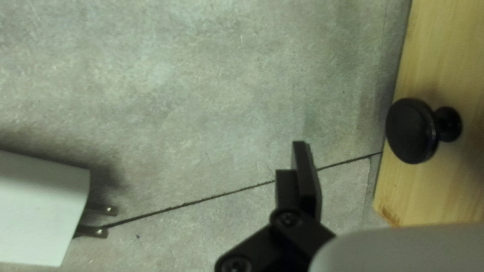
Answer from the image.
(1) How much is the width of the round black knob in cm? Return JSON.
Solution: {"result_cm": 3.3}
